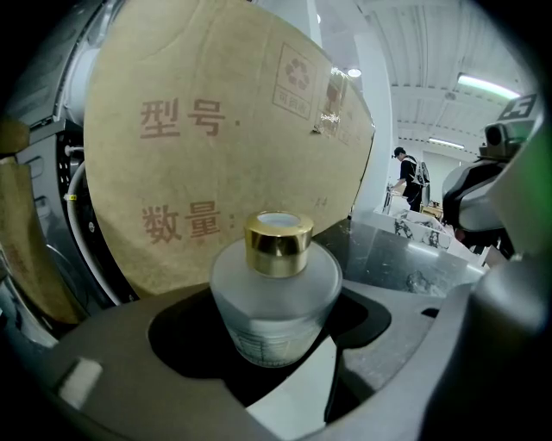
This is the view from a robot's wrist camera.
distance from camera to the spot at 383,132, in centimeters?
It's 79.9 cm away.
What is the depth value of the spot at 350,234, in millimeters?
I'd say 262 mm.
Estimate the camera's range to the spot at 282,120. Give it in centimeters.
10.6 cm or so.
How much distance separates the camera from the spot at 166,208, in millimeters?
I'd say 82 mm.
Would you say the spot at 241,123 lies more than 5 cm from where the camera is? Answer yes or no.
Yes
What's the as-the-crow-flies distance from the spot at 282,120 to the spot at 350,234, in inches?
My estimate is 10.1 in.
